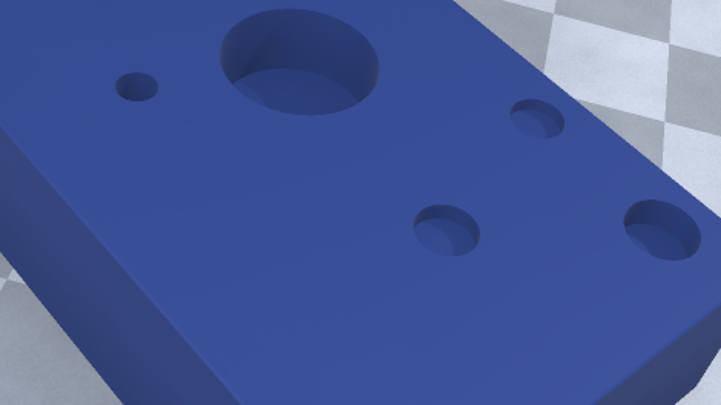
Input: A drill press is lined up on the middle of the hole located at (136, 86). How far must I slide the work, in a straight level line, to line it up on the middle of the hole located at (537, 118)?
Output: 0.088 m
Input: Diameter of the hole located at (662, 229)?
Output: 0.017 m
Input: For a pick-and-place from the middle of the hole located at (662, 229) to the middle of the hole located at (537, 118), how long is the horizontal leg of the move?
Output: 0.039 m
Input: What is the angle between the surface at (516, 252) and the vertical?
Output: 90 deg
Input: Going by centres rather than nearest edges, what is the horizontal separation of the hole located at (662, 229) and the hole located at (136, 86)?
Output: 0.115 m
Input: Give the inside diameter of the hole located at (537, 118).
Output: 0.013 m
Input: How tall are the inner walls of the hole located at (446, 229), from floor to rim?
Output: 0.004 m
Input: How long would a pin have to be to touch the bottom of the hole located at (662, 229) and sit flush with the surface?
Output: 0.008 m
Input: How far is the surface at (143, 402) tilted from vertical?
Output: 0 deg
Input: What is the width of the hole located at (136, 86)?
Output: 0.009 m
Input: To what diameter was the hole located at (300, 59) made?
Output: 0.036 m
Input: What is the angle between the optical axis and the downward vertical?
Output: 43 deg
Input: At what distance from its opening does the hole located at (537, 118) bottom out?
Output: 0.003 m
